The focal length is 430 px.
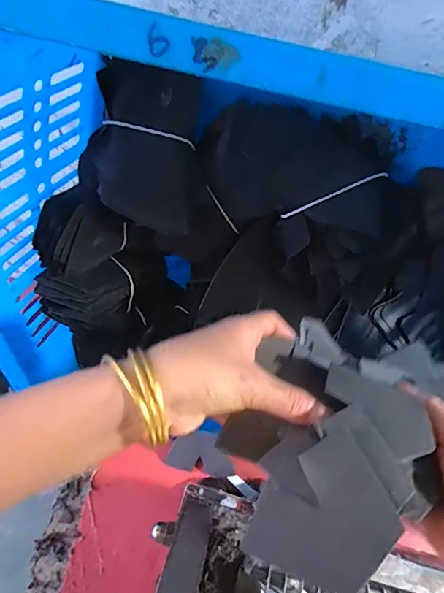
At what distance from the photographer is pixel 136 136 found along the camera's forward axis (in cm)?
37.5

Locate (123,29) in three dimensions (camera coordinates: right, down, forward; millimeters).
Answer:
(-49, -132, 221)

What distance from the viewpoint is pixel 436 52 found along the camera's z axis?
13.06 inches

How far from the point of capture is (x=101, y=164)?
1.232 ft

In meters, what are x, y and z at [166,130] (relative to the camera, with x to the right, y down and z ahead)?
(-0.048, -0.143, 0.380)

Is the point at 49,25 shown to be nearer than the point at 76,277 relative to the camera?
Yes

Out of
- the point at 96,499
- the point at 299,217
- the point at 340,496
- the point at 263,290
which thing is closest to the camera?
the point at 340,496

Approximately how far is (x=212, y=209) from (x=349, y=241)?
0.13 metres

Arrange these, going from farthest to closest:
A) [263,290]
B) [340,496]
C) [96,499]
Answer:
[96,499] > [263,290] > [340,496]

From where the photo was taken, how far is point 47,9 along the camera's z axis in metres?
0.22

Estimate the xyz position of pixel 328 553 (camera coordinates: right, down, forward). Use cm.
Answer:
(5.1, 12.2, 20.0)

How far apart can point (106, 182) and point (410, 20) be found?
0.26 m

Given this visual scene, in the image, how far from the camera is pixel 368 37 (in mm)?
335

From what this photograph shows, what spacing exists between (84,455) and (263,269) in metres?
0.24

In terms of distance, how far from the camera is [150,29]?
218 mm

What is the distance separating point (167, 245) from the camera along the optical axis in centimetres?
44.0

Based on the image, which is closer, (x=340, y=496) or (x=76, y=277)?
(x=340, y=496)

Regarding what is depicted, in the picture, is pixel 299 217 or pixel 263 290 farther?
pixel 263 290

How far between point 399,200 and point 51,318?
36.2cm

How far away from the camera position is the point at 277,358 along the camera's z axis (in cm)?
30.6

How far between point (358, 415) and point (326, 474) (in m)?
0.04

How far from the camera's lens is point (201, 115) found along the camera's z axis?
37.7 centimetres

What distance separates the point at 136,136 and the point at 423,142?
0.26 metres
